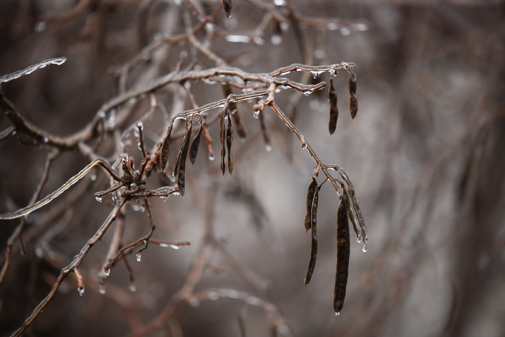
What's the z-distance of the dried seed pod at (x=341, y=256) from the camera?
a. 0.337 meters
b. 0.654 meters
a.
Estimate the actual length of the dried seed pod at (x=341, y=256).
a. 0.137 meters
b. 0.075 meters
b.
